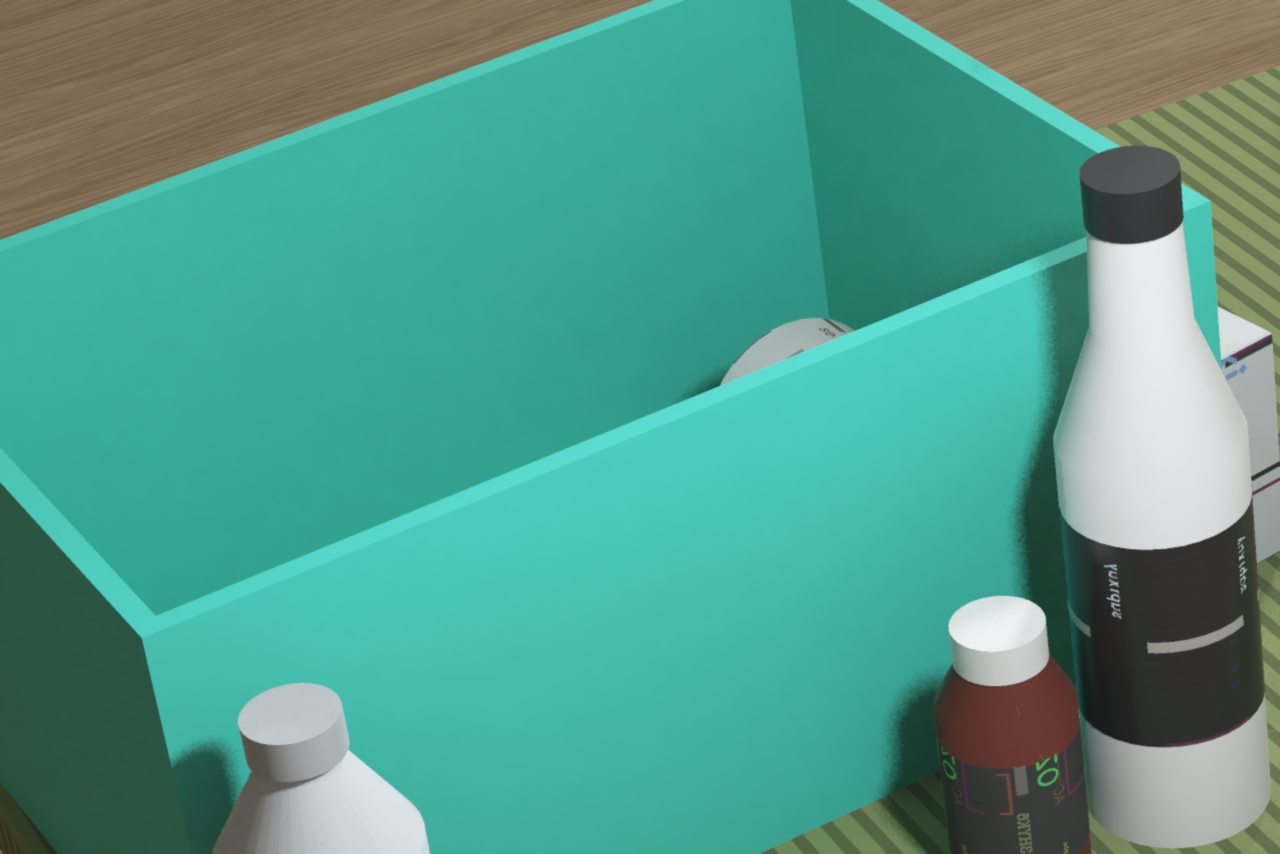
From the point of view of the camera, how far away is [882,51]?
1512 millimetres

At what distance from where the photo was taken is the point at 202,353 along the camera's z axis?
1.498 meters

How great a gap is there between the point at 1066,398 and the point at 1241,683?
110 mm

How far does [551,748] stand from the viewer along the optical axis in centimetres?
131.8

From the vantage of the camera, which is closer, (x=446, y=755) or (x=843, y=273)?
(x=446, y=755)

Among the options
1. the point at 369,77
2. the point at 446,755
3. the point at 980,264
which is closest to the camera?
the point at 446,755

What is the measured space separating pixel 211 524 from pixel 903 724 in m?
0.286

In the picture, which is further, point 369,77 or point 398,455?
point 369,77

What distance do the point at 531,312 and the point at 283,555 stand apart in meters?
0.128

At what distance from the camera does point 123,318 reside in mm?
1476

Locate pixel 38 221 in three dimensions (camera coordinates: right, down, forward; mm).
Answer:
(-524, -179, 3689)

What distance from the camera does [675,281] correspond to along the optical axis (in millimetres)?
1589

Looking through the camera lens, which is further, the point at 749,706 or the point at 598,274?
the point at 598,274

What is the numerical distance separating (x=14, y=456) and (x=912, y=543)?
1.079 ft

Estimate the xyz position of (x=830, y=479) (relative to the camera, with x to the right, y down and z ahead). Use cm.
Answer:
(6.0, 1.7, 133.0)

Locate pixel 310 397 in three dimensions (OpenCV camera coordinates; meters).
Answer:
(-0.119, -0.011, 1.528)

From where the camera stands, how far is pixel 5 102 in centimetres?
390.0

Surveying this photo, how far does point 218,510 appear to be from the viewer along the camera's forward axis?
152.8 centimetres

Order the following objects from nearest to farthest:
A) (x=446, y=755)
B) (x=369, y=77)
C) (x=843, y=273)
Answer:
(x=446, y=755)
(x=843, y=273)
(x=369, y=77)

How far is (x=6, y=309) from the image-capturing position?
4.761 feet

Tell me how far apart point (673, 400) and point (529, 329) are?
0.076 meters

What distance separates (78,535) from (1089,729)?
328 mm

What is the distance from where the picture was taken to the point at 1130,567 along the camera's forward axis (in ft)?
4.266
